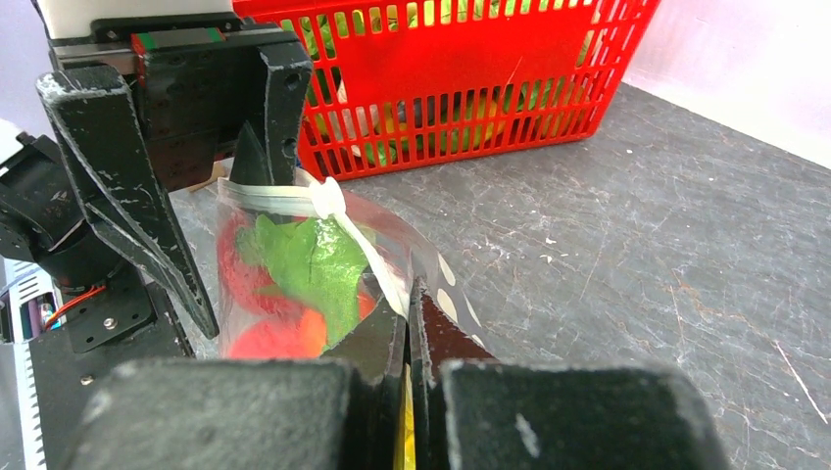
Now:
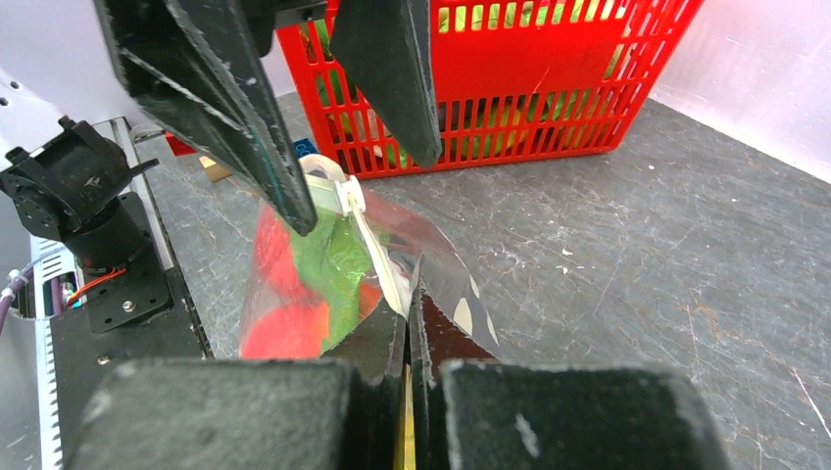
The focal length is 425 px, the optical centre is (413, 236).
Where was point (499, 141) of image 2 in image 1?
[477, 134]
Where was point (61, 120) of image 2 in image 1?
[19, 137]
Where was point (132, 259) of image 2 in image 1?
[111, 276]
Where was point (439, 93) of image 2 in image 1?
[414, 89]
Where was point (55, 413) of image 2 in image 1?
[39, 438]
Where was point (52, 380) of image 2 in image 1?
[34, 404]
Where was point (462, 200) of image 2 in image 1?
[443, 195]
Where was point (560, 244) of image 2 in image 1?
[543, 233]
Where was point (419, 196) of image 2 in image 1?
[401, 193]
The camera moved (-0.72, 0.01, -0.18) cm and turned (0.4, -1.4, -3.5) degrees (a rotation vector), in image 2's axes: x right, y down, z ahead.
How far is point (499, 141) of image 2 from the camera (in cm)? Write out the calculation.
Match in image 1: (477, 134)
Lens distortion: small
With the camera's turn undone = (477, 134) rotated by (-0.4, 1.4, 3.5) degrees = (494, 141)
Disparity in x = 494 - 499 = -5 px, too small to triangulate
Estimated depth ≈ 51.6 cm
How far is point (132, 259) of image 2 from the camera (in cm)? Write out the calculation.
Match in image 1: (111, 276)
Lens distortion: small
With the camera's turn undone = (111, 276) rotated by (-0.4, 1.4, 3.5) degrees = (124, 260)
Disparity in x = 124 - 132 = -8 px, too small to triangulate
Estimated depth ≈ 44.0 cm
